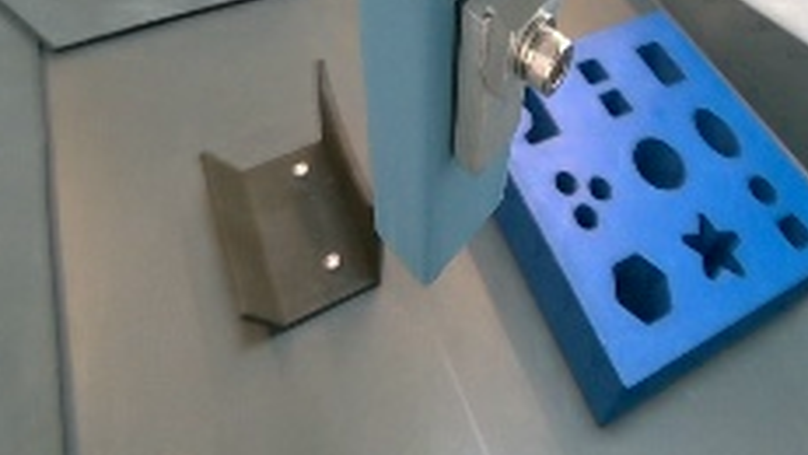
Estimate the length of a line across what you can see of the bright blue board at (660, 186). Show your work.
True size: about 23.4 cm
Edges: (528, 282), (755, 118)
Size in pixels = sqrt((755 - 528)^2 + (282 - 118)^2) = 280 px
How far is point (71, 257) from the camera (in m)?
0.42
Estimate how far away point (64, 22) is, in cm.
51.9
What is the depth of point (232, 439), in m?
0.36
